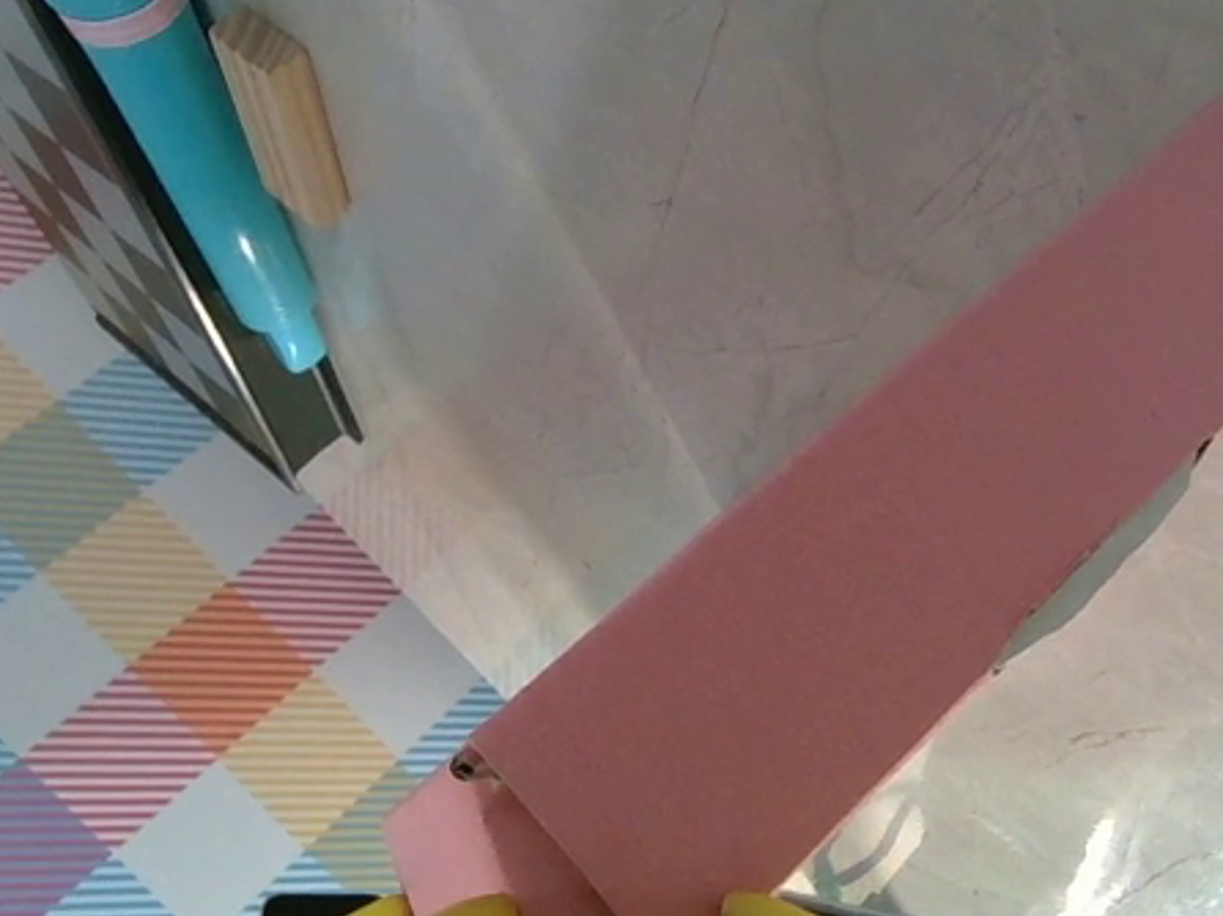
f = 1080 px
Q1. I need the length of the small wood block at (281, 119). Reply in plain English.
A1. Probably 0.067 m.

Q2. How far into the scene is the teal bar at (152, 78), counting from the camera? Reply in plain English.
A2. The teal bar at (152, 78) sits about 0.319 m away.

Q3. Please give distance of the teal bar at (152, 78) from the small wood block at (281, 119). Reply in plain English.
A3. I'd say 0.044 m.

